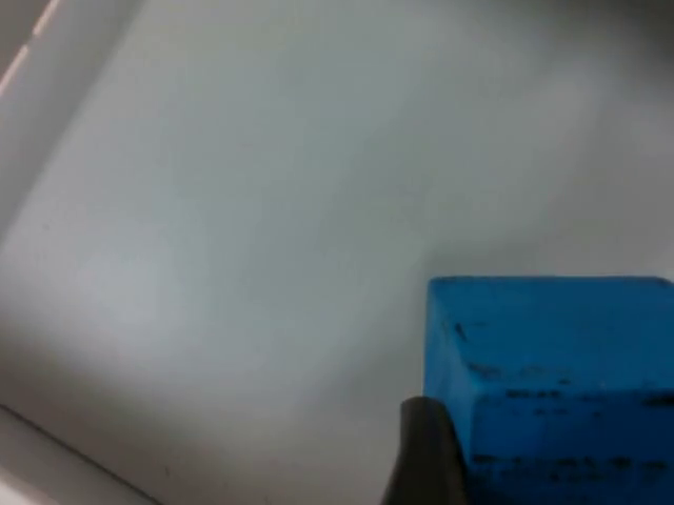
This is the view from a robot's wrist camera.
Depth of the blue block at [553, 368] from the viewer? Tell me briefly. Maybe 10.3 cm.
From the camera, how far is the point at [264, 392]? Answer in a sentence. I'd say 18.3 cm.
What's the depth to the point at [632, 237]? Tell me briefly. Around 18.1 cm.
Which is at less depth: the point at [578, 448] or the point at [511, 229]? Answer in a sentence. It looks like the point at [578, 448] is nearer.
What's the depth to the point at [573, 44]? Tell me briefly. Maybe 18.9 cm.
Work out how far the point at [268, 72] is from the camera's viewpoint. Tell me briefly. Close to 19.8 cm.
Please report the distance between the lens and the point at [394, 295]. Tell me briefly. 18.6 cm from the camera.
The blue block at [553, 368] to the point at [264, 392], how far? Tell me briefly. roughly 9.8 cm
